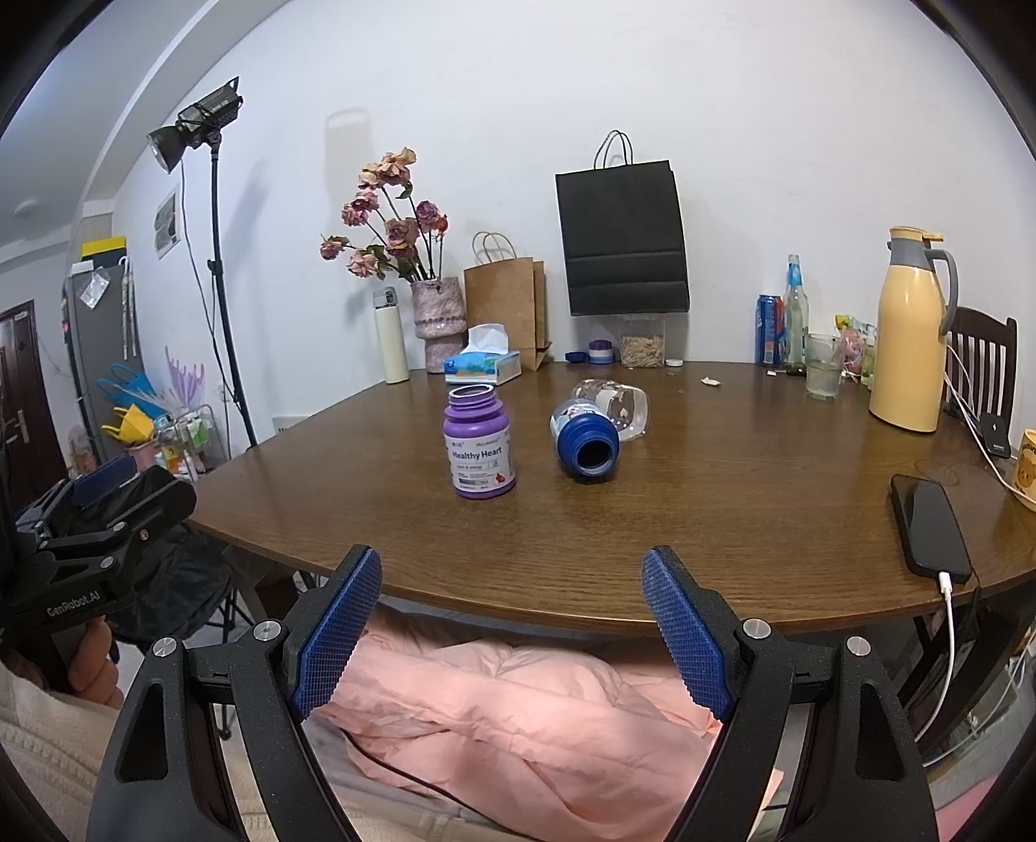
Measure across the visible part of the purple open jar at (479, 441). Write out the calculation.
Actual span ~ 6.1 cm
Opposite edges: (445, 445), (510, 438)
Span in the image = sqrt((510 - 445)**2 + (445 - 438)**2) = 65 px
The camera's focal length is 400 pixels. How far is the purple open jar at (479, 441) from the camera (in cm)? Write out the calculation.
Distance from the camera = focal length * actual span / span in the image = 400 * 6.1 / 65 = 37.5 cm
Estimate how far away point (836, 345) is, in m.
0.502
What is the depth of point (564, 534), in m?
0.314
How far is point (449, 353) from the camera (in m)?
0.981
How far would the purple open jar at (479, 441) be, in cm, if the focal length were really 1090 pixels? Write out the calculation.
Distance from the camera = focal length * actual span / span in the image = 1090 * 6.1 / 65 = 102.3 cm
